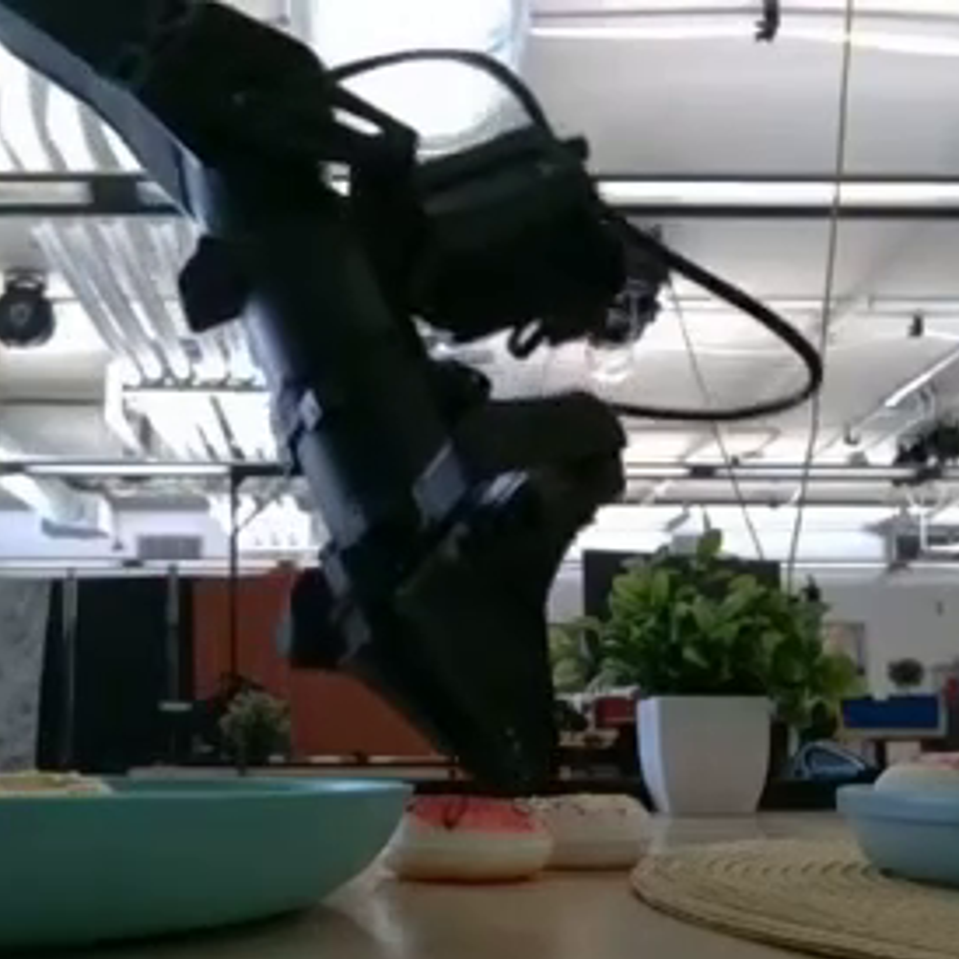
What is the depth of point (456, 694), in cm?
40.2
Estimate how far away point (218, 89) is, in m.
0.38
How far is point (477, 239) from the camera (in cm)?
39.6
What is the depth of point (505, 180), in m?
0.40
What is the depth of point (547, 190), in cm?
40.0
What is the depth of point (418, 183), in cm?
40.2
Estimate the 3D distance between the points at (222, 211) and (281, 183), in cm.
2.7
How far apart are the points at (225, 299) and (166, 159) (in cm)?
5.5
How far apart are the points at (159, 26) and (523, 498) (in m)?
0.21
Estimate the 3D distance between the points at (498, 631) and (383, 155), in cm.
16.6
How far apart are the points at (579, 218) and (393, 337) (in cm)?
8.0
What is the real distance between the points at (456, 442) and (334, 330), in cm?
10.2
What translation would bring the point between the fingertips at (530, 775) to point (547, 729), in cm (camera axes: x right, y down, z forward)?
0.4, -1.6, -1.4
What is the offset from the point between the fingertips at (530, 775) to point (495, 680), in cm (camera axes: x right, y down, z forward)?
-1.4, -3.3, -2.0
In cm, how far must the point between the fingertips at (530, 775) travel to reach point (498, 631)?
5.2
